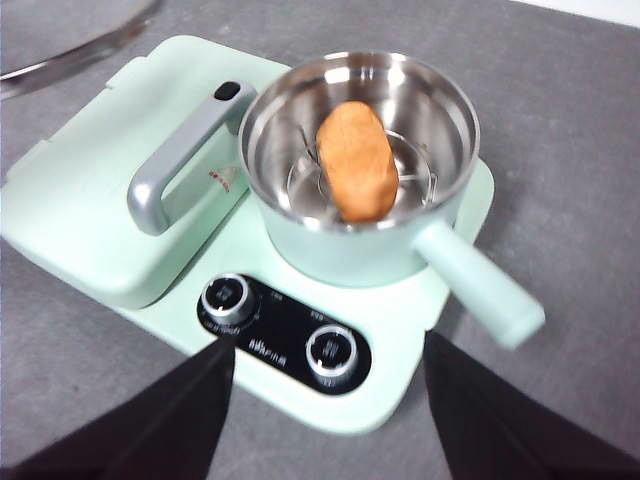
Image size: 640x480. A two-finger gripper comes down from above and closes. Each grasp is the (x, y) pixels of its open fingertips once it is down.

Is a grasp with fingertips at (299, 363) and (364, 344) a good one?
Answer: Yes

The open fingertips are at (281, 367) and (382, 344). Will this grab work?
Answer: Yes

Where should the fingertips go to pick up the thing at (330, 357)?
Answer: [[293, 366], [372, 350]]

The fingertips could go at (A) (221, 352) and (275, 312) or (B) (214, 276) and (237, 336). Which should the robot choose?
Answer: B

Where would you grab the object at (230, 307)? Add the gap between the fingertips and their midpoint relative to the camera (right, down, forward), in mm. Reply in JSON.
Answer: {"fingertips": [[203, 321], [258, 287]], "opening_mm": 45, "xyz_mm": [-70, 48, 328]}

